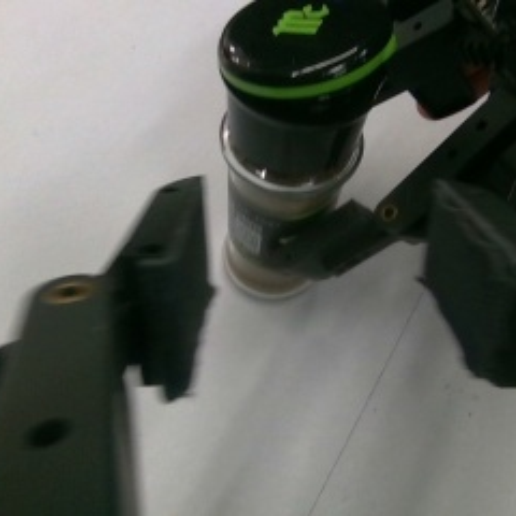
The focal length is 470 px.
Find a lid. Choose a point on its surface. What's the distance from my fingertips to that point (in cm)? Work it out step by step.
Where the fingertips would meet: pixel (311, 238), depth ≈ 10.8 cm
Lid: pixel (304, 48), depth ≈ 10.3 cm
Ahead = object depth - fingertip depth = 10.3 - 10.8 = -0.5 cm
Right of the fingertips ≈ -0.2 cm
Down from the fingertips ≈ -4.2 cm
Straight-line distance = sqrt(ahead^2 + right^2 + down^2) = sqrt((-0.5)^2 + (-0.2)^2 + (-4.2)^2) = 4.2 cm
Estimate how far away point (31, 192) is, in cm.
20.8
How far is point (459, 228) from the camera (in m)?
0.092
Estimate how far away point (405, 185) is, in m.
0.131
